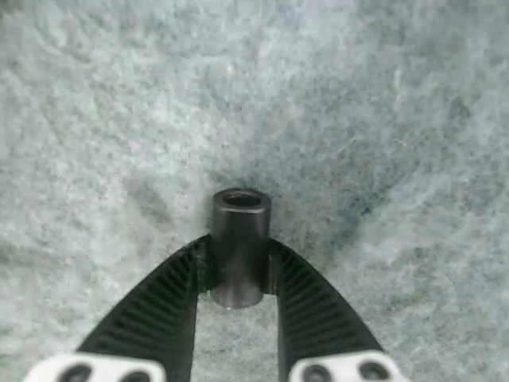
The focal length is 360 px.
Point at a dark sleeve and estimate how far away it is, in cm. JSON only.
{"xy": [241, 219], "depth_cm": 10.2}
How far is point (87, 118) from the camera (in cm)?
10.8
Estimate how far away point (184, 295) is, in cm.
9.6
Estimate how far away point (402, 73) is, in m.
0.10
